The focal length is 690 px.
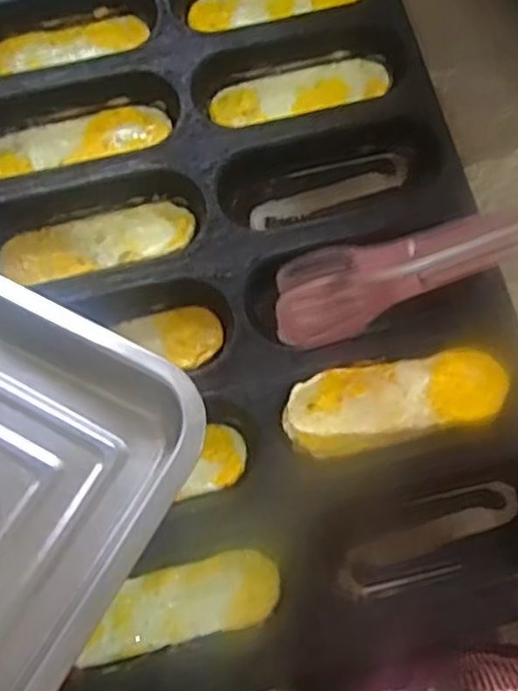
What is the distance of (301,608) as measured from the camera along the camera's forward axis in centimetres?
49.1

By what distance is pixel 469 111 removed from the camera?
60.0cm

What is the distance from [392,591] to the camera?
0.487 meters

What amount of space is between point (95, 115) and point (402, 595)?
45.9 centimetres

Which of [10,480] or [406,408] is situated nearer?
[10,480]

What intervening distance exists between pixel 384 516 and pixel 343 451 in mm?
55

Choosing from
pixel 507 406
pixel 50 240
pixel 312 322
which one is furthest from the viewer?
pixel 50 240

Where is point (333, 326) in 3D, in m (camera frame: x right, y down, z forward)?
(0.049, -0.013, 0.451)

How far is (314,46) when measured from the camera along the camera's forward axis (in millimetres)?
603

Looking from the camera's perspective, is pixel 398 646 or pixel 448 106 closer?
pixel 398 646

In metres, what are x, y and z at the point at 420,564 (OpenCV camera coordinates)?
(0.117, 0.158, 0.494)

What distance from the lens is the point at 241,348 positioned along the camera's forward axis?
0.512 metres

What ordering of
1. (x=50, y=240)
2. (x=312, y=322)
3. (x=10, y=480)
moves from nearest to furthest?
(x=10, y=480), (x=312, y=322), (x=50, y=240)

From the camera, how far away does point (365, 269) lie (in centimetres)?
44.8

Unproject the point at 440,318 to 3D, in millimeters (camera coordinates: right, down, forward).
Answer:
(138, -21, 518)

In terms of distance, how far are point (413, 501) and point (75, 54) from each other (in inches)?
18.95

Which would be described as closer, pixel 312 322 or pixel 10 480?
pixel 10 480

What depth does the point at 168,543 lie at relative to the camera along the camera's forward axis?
503 mm

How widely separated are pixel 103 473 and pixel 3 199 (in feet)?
0.890

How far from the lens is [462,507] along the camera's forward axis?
1.641 ft

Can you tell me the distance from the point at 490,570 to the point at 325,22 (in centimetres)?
47.6

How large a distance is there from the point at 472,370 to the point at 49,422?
297 mm

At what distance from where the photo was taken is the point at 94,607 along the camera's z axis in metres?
0.314
